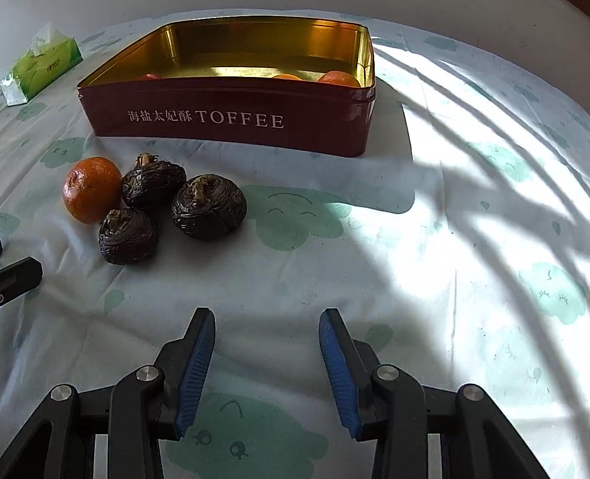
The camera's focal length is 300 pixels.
What's the camera's distance to the spot at 106,115?
~19 centimetres
Tell me whether the spot at 476,148 is closer to the camera than the spot at 228,366.
Nope
From the camera's point of view, which is nearer: the spot at 177,196 or the spot at 309,194?
The spot at 177,196
am i right that the spot at 90,354 is further from camera than the spot at 185,102
Nope
Please report the distance between the lens and the red tin near 229,123.
~19 centimetres
